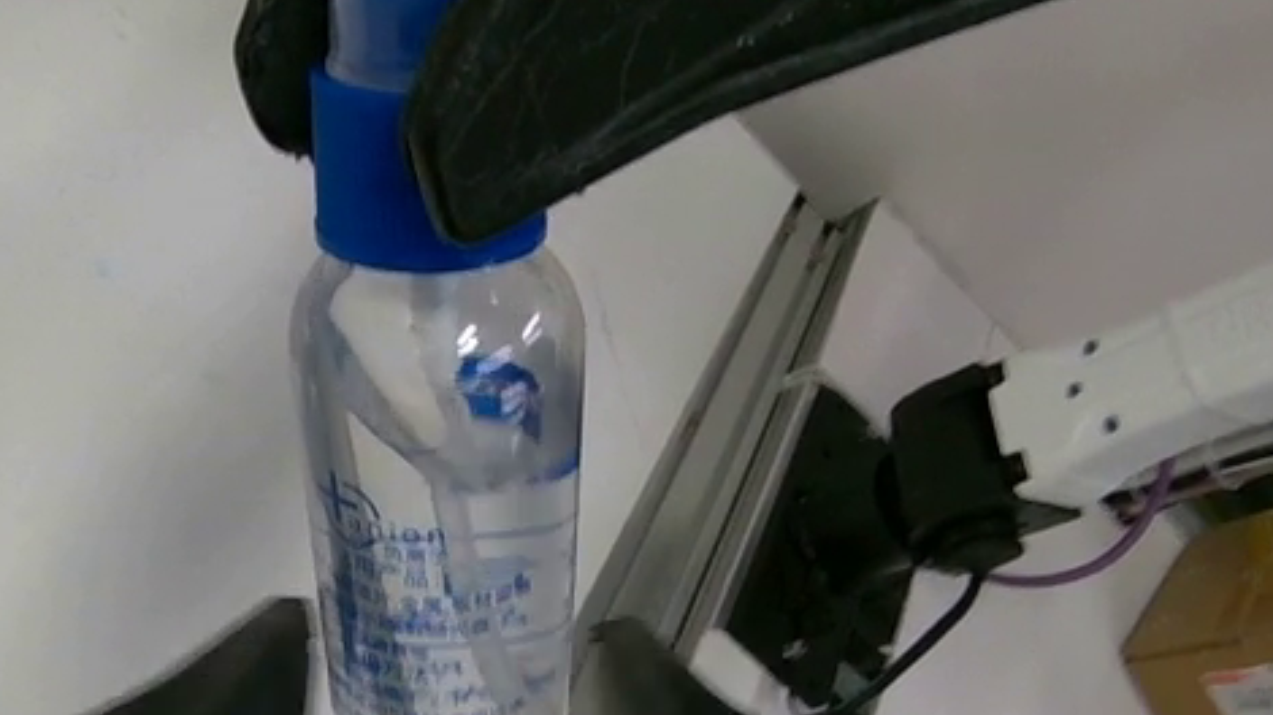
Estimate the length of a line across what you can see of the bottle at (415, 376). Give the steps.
Actual size ≈ 2.9 cm
Edges: (296, 376), (580, 376)
Apparent size = 580 - 296 = 284 px
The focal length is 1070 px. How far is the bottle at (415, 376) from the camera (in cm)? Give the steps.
Depth = focal length · actual size / apparent size = 1070 · 2.9 / 284 = 10.9 cm
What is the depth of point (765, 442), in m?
0.62
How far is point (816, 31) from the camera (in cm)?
10.5
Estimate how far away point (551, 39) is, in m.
0.09
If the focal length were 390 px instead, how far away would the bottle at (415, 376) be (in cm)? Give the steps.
Depth = focal length · actual size / apparent size = 390 · 2.9 / 284 = 4.0 cm
